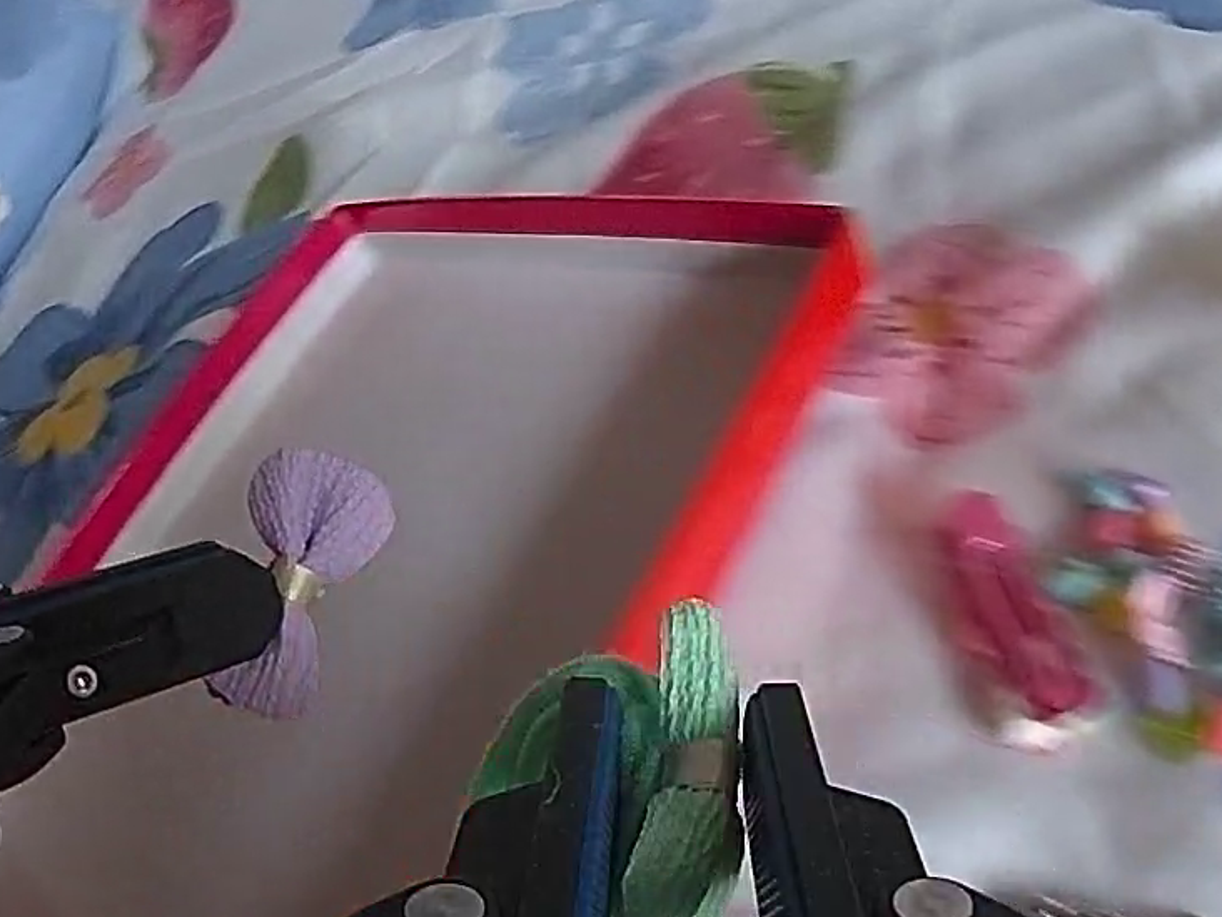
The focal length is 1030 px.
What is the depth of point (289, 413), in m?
0.341
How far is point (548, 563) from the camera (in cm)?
25.5
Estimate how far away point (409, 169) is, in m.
0.467
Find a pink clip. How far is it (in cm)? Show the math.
Pixel: (1009, 628)
Edge pixels: (955, 647), (1048, 597)
Size in the image = sqrt((1048 - 955)^2 + (647 - 597)^2) = 106 px
True size ≈ 2.2 cm
Depth = focal length * true size / size in the image = 1030 * 2.2 / 106 = 21.4 cm
